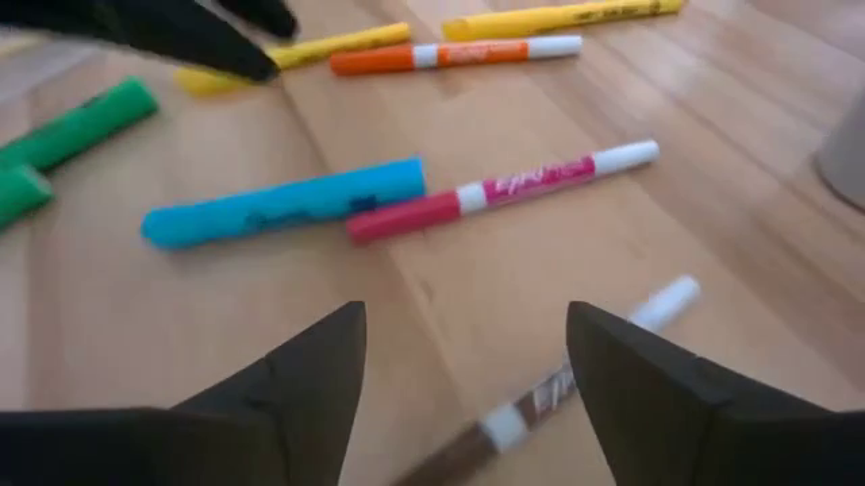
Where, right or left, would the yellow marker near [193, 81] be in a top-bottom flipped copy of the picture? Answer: Left
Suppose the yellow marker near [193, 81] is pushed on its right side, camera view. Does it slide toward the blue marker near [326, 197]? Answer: No
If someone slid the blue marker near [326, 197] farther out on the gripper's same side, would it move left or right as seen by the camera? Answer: Left
